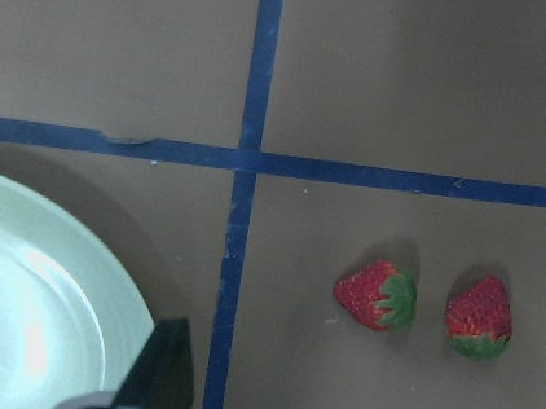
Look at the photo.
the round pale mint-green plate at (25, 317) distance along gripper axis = 9.6 cm.
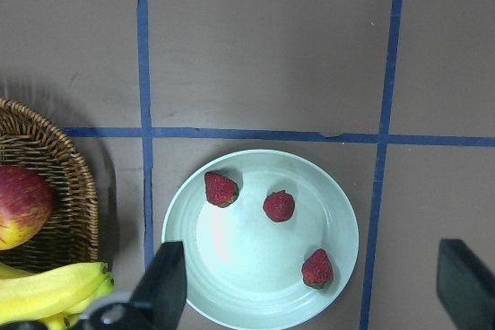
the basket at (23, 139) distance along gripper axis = 25.0 cm.
